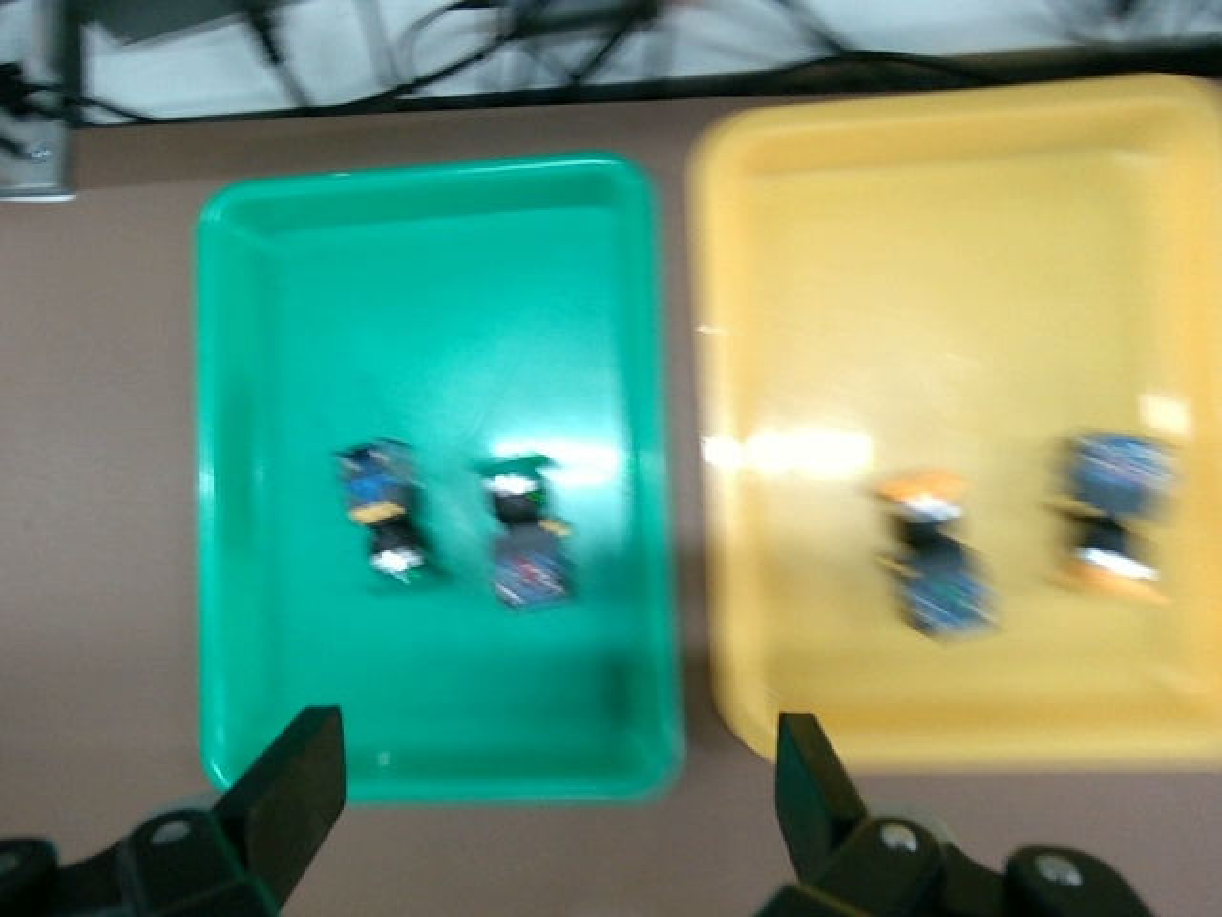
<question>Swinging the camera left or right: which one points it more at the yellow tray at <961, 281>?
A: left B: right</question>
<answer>B: right</answer>
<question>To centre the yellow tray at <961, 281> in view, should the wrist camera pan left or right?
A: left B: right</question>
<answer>B: right</answer>
